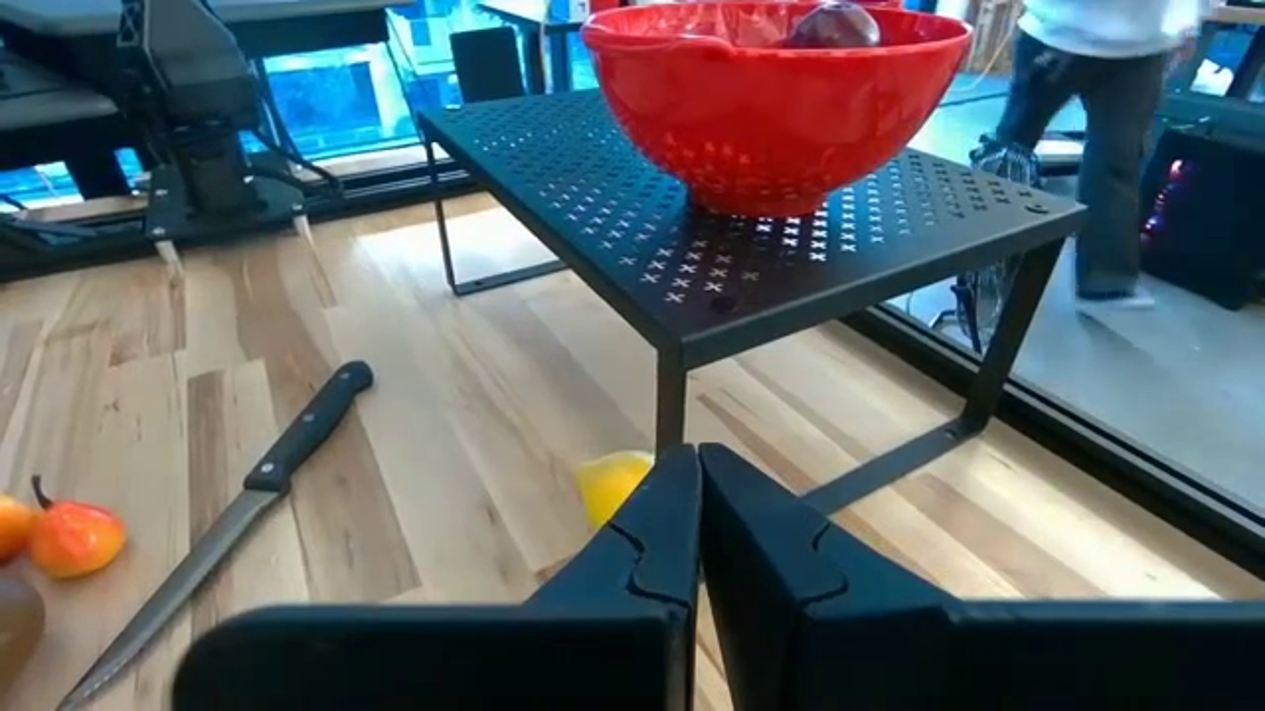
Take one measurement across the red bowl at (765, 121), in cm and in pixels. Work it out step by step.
Actual size ≈ 11.6 cm
Edges: (611, 109), (933, 109)
Size in the image = 933 − 611 = 322 px
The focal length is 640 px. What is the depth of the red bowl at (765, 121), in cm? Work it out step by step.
Distance from the camera = focal length × actual size / size in the image = 640 × 11.6 / 322 = 23.1 cm
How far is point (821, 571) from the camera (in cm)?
6.3
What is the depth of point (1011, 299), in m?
0.321
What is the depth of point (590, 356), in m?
0.429
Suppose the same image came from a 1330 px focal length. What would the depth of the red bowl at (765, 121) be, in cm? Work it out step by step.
Distance from the camera = focal length × actual size / size in the image = 1330 × 11.6 / 322 = 47.9 cm
